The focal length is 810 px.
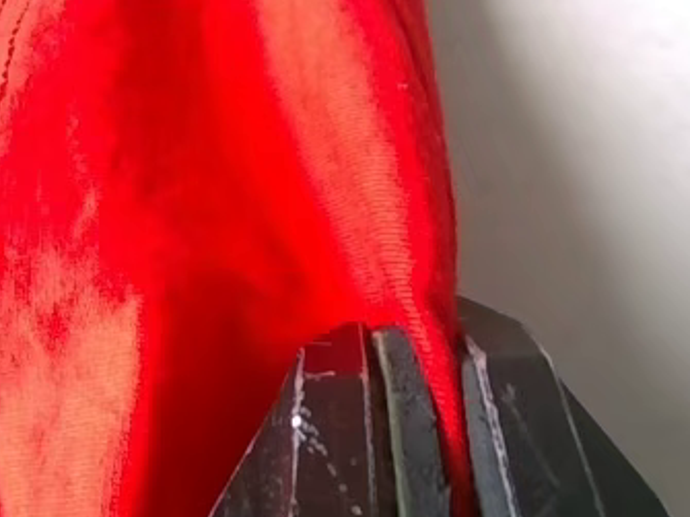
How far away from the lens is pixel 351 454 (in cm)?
6.5

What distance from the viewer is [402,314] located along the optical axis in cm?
8.1

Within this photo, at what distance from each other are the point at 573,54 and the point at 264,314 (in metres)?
0.07

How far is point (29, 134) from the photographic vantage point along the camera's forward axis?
10.1 centimetres

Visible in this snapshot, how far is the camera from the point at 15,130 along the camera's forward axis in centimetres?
10.1

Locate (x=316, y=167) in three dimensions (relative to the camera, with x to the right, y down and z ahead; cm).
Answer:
(-0.4, -1.1, 10.0)

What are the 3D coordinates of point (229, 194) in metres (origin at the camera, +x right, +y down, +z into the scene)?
(-0.015, -0.008, 0.105)

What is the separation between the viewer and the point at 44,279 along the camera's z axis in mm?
93

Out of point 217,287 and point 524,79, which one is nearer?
point 217,287

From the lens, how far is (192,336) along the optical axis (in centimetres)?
8.9

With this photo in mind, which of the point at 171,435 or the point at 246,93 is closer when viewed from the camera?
the point at 171,435

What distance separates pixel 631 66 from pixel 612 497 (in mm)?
87

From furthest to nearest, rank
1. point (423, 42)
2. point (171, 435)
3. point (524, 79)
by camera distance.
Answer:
1. point (524, 79)
2. point (423, 42)
3. point (171, 435)

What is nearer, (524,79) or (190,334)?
(190,334)

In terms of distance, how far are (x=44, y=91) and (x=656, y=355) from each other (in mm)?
88

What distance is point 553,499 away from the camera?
61 mm

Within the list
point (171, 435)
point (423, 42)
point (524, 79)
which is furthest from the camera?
point (524, 79)

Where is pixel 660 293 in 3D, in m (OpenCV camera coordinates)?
(0.045, 0.005, 0.115)

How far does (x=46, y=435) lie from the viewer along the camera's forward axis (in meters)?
0.09

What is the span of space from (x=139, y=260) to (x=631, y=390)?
0.07 meters

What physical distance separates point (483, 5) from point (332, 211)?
0.06 metres

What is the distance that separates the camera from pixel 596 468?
6.4 centimetres
